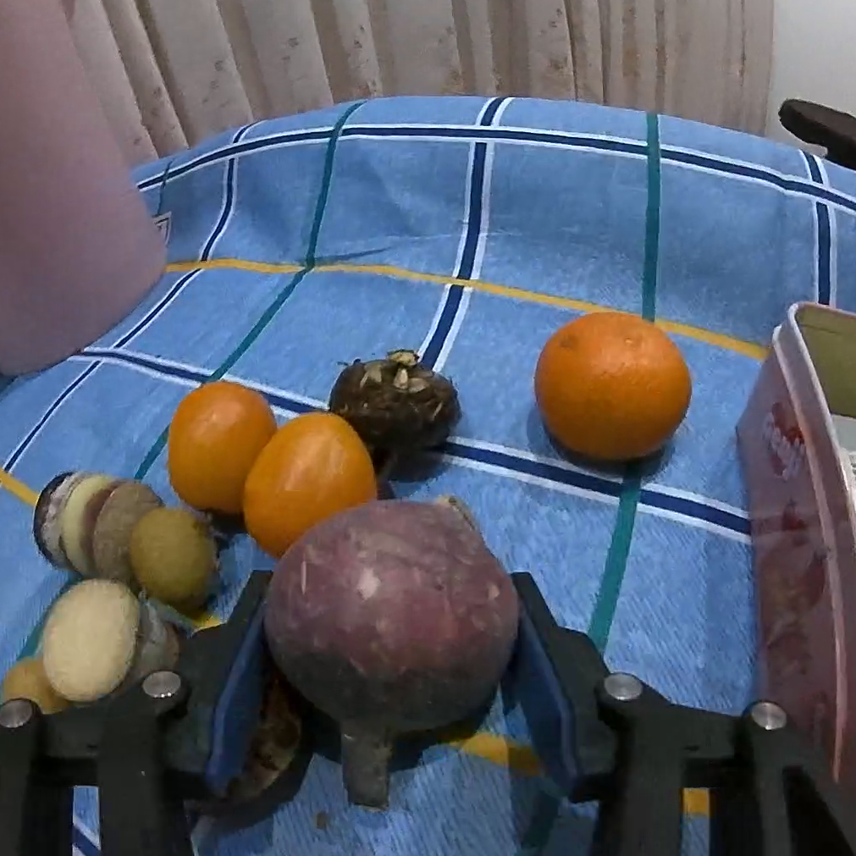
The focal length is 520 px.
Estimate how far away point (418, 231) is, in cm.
22.0
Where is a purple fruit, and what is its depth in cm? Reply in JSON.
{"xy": [391, 613], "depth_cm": 8.2}
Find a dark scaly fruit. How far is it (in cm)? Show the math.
Position in the image: (395, 400)
Edges: (362, 360), (432, 449)
Size in the image = sqrt((432 - 362)**2 + (449 - 360)**2) = 113 px
Actual size ~ 3.2 cm
Depth = focal length * actual size / size in the image = 520 * 3.2 / 113 = 14.7 cm
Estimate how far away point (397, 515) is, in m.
0.10
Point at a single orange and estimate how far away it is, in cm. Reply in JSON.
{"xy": [613, 383], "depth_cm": 12.9}
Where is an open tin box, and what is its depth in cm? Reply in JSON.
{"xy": [806, 545], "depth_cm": 8.9}
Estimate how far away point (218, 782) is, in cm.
6.5
